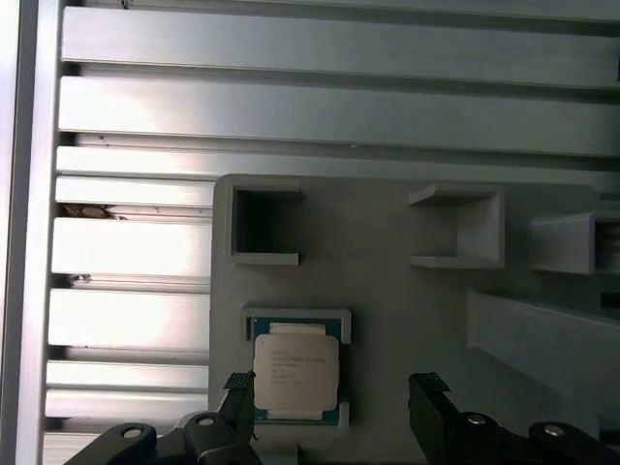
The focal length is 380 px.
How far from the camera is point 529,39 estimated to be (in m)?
0.220

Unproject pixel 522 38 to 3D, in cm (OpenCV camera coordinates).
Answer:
(12.4, -11.6, 22.0)

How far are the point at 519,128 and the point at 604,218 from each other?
7.1 cm

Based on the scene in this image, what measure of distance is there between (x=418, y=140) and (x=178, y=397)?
19.9cm

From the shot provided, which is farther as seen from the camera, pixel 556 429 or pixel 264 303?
pixel 264 303

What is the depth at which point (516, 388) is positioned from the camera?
21.2 centimetres

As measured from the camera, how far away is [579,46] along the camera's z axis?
22.1 cm

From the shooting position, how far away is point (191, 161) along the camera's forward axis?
8.46 inches

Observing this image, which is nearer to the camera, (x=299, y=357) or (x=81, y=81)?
(x=299, y=357)

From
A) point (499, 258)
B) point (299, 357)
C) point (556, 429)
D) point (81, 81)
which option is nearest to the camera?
point (556, 429)

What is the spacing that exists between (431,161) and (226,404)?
16.9 cm

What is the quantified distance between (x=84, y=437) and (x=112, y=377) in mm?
36

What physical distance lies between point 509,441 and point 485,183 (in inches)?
6.07

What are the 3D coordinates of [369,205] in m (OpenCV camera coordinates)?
(0.033, -0.017, 0.210)

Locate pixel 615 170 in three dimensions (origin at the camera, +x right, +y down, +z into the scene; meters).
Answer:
(0.180, -0.039, 0.223)

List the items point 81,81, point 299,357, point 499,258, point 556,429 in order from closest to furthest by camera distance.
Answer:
point 556,429, point 499,258, point 299,357, point 81,81

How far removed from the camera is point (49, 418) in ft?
0.697

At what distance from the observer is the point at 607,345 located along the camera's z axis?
113mm

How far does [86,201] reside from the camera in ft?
0.701

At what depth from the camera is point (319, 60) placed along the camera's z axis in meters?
0.217

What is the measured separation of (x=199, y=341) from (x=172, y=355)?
17mm

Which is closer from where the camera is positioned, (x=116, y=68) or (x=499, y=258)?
(x=499, y=258)

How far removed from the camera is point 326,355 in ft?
0.637
